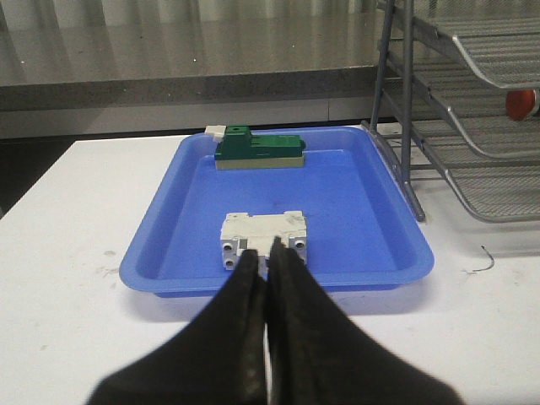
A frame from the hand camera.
[INFO] 3D distance between the blue tray at 169,229 and pixel 173,317 (centimeters): 11.4
[INFO] the blue tray at 169,229 z distance from camera (centimeters): 42.7
[INFO] distance between pixel 105,268 and pixel 298,235 (centimeters): 18.5
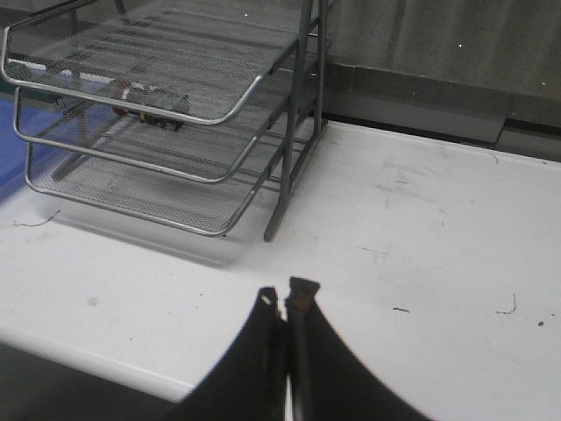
[INFO] 3D distance between the rack at 211,123 and pixel 457,271 (centimeters): 29.7
[INFO] pixel 412,105 z distance from camera (centimeters): 64.8
[INFO] distance between pixel 481,108 and pixel 388,75 (centimeters): 13.8
